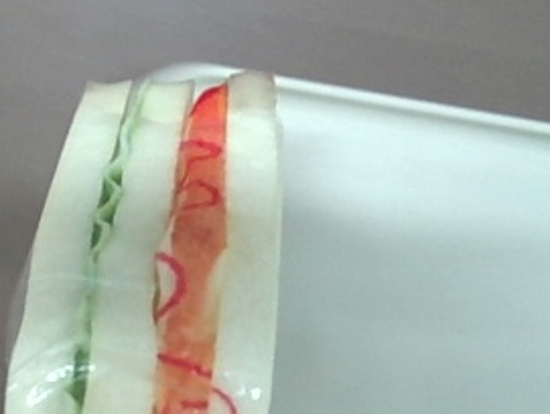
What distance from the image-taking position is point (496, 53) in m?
0.278

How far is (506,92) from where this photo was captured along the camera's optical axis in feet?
0.920

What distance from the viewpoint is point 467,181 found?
0.282 metres

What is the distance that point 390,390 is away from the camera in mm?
291

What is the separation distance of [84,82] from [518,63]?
145 mm

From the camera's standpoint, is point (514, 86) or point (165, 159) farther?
point (514, 86)

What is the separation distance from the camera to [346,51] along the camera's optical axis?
27.4cm

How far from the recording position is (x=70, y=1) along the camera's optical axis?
26.3 cm

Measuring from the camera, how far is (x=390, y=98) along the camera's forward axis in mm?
276

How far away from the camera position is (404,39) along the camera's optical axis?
275 mm

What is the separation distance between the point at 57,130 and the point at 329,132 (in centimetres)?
9.3

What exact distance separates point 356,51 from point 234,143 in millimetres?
105

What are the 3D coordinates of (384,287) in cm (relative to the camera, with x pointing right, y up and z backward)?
(3.8, -2.9, -28.5)

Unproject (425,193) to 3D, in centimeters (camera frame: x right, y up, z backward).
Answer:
(5.1, 0.4, -28.1)

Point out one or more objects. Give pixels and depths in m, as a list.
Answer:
- sandwich (141, 398): 0.141 m

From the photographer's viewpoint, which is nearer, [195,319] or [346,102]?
[195,319]

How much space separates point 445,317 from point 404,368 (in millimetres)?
23

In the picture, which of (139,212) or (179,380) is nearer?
(179,380)
